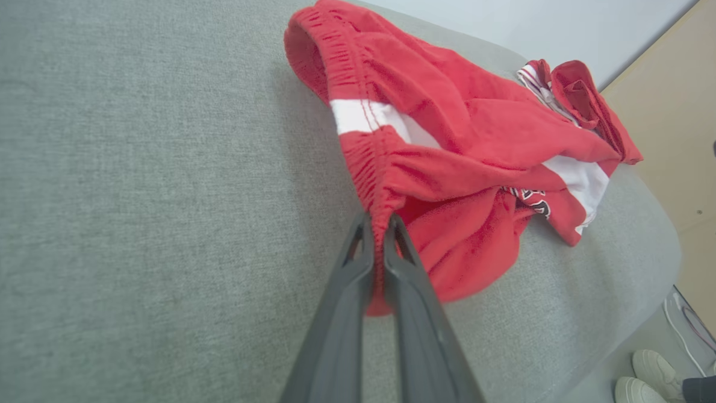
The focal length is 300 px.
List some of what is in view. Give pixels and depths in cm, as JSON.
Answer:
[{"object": "garment", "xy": [451, 121], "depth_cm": 14.1}]

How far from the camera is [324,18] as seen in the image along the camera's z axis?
15.2cm

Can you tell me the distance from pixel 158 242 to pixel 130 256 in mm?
11

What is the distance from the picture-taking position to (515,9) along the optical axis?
70.1 centimetres

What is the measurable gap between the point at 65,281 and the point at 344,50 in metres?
0.145

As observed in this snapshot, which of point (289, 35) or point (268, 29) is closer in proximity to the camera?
point (289, 35)

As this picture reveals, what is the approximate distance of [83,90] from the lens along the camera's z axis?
0.142 metres

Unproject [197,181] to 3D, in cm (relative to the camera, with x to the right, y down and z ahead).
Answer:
(-7.7, -1.0, 14.0)

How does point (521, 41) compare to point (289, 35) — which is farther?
point (521, 41)

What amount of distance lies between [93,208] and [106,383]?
2.67 inches

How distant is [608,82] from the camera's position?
1112mm

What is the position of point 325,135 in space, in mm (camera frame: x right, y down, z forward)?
(-21, -42, 189)

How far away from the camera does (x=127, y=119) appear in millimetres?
142

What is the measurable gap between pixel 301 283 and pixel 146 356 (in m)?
0.064

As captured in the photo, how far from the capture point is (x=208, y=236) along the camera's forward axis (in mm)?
130

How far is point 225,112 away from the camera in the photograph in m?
0.168

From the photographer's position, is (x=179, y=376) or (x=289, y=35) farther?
(x=289, y=35)

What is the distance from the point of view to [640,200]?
377mm
